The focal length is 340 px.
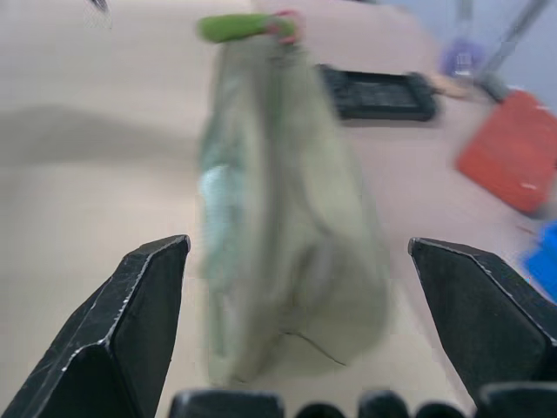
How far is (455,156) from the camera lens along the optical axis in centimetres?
50.9

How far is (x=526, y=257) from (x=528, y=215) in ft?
0.33

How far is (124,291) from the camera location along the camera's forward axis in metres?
0.07

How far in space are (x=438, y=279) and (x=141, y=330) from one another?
0.07 m

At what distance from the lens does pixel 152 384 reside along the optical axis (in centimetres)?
6.8

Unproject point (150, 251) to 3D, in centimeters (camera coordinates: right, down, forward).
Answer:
(-2.9, 1.0, 8.1)

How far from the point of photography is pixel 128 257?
7.8cm

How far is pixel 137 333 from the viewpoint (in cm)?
6.4

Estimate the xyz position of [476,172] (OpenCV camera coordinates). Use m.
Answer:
(0.278, -0.052, 0.470)

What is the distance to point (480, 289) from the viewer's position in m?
0.07

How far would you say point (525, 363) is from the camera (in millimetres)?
60

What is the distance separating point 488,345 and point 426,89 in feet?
1.80

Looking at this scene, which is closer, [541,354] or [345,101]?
[541,354]

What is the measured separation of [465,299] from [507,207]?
0.48 m

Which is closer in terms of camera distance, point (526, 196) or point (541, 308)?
point (541, 308)

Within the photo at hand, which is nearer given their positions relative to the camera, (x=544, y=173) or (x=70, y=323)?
(x=70, y=323)

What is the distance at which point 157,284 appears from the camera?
0.08m

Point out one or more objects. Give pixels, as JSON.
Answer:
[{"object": "keychain", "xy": [234, 27]}, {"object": "pouch", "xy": [278, 226]}]
